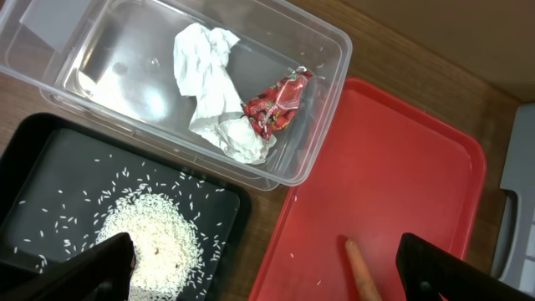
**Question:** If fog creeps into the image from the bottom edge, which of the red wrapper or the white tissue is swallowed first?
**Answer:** The red wrapper

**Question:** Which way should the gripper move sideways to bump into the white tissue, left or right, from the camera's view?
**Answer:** Left

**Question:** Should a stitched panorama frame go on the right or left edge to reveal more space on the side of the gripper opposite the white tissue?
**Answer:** Right

